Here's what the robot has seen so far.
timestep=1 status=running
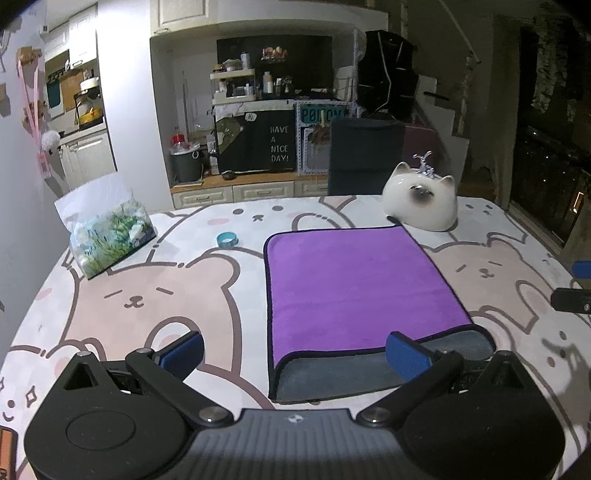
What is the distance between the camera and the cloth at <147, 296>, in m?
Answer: 0.40
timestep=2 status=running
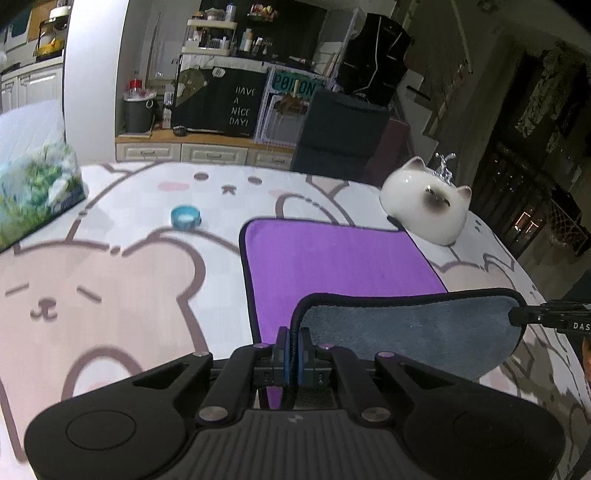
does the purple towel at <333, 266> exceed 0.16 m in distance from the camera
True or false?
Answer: True.
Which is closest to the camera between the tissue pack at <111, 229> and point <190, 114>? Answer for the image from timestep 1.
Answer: tissue pack at <111, 229>
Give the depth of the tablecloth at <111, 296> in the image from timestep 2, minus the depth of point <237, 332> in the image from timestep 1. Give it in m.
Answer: -0.12
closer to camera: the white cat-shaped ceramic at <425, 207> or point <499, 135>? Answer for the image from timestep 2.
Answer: white cat-shaped ceramic at <425, 207>
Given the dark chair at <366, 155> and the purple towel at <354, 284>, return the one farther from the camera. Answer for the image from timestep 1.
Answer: dark chair
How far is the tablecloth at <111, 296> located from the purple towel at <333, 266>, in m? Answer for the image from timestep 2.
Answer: 0.25
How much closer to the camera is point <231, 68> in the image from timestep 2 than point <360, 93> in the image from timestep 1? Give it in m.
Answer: 0.22
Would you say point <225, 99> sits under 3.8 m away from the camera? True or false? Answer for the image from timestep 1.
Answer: True.
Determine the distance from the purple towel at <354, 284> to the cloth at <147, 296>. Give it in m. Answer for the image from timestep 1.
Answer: 0.33
